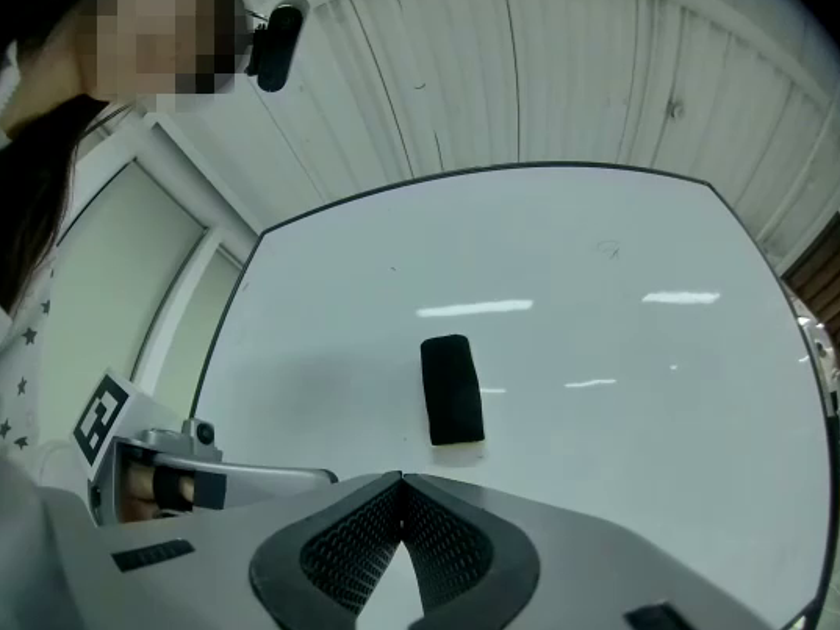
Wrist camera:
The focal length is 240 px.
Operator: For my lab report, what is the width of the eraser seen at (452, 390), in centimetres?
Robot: About 5.9 centimetres
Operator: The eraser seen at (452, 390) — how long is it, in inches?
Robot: About 4.6 inches
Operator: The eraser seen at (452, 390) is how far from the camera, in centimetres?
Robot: About 24.3 centimetres
